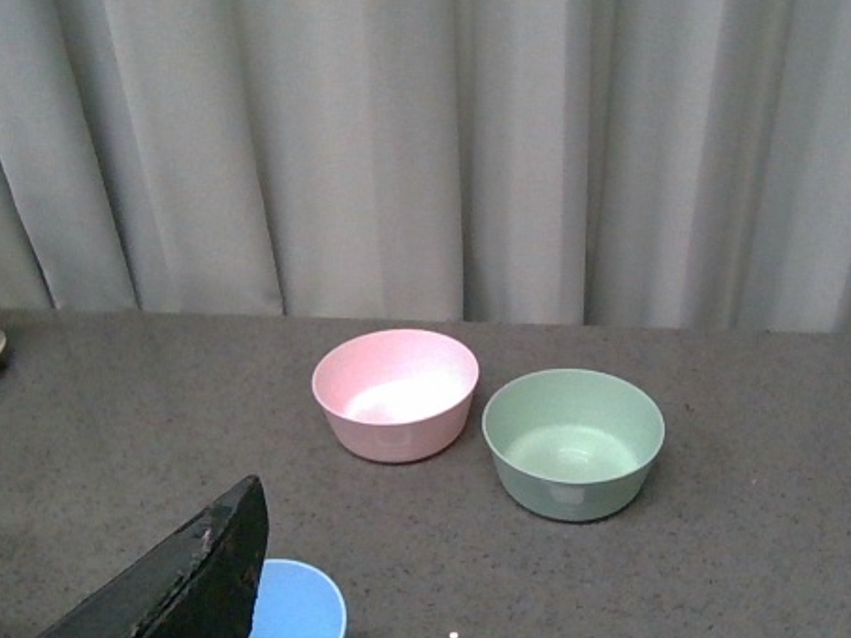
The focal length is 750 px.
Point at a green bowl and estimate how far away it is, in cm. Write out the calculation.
Pixel: (575, 437)
Edge pixels: (488, 445), (661, 445)
Apparent size = 661 - 488 = 173 px
Real size ≈ 11.5 cm
Distance from the camera = focal length * real size / apparent size = 750 * 11.5 / 173 = 49.9 cm
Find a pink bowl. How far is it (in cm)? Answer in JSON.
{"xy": [394, 390], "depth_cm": 59.9}
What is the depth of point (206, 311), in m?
0.722
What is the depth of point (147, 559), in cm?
8.0
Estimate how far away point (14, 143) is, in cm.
61.7
